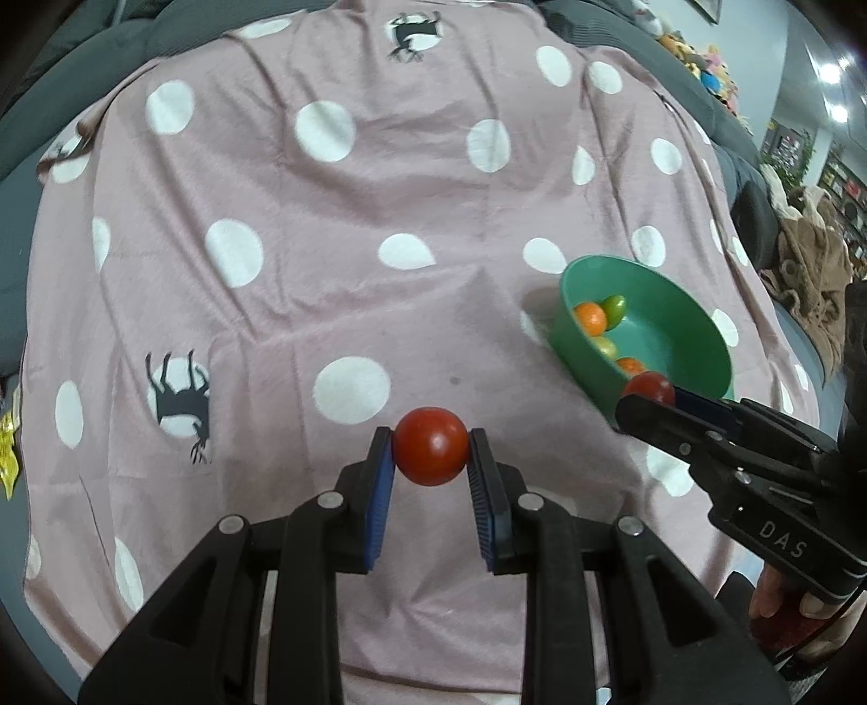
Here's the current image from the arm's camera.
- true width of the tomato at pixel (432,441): 26 mm
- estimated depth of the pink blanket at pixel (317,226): 326 mm
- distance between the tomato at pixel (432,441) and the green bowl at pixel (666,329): 368 mm
